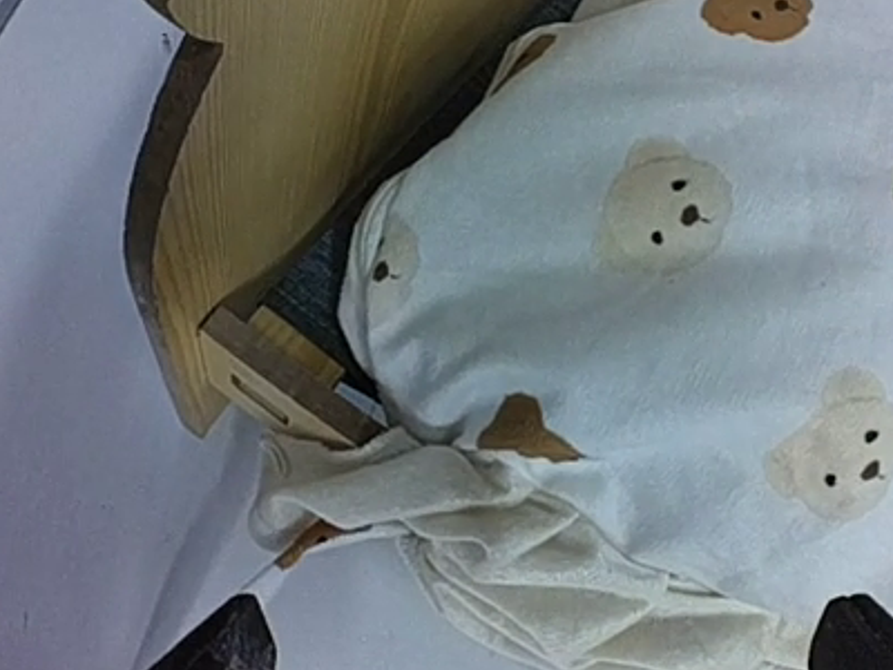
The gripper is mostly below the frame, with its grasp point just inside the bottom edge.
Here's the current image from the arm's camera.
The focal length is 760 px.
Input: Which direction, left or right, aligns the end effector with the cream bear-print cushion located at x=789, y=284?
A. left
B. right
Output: B.
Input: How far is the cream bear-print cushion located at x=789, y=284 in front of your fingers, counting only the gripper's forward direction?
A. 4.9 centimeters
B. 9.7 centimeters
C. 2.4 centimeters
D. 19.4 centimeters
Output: B.
